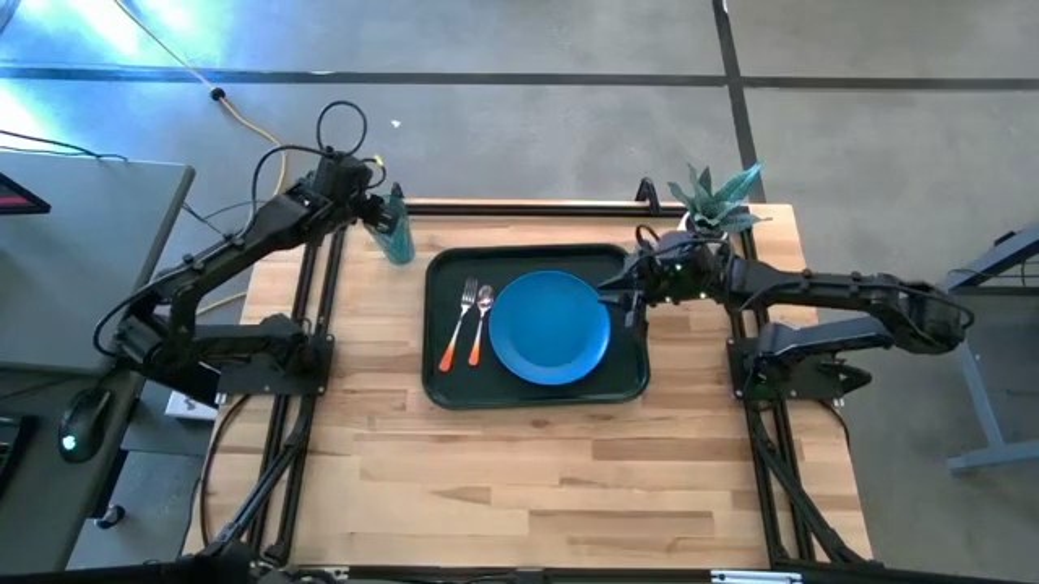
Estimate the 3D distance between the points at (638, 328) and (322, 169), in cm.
55.5
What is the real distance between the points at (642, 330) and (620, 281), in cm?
11.7
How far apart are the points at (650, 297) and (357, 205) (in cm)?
53.1
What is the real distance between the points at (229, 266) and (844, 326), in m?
0.914
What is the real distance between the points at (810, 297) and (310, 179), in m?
0.833
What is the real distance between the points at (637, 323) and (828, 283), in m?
0.278
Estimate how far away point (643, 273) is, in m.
0.834
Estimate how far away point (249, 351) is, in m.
0.842
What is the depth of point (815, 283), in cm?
73.3
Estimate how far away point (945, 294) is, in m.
0.700
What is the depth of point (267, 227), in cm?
74.2
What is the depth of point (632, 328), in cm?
84.2
